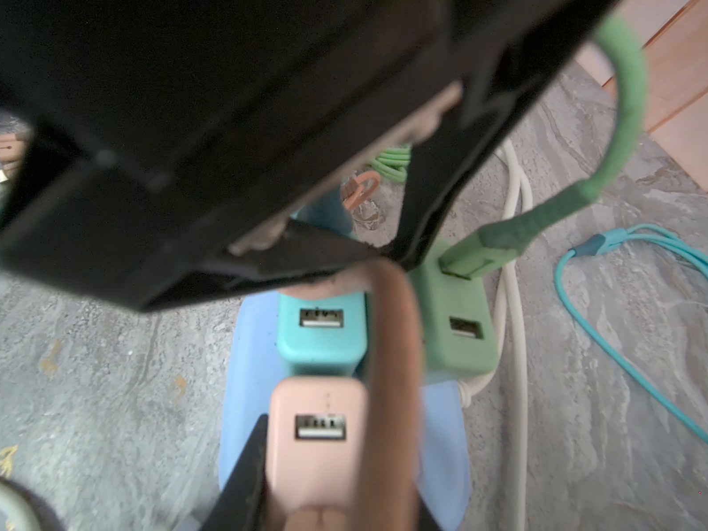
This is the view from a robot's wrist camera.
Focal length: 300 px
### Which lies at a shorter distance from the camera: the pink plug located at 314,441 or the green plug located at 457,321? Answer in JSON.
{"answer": "pink plug"}

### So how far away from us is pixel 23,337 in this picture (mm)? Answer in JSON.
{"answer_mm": 121}

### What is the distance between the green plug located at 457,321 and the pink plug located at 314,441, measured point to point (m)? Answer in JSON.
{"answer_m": 0.050}

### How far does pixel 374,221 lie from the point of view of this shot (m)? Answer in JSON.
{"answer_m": 0.199}

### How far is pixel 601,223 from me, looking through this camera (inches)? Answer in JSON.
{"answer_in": 9.8}

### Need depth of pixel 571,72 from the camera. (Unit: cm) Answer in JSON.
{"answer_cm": 33.4}

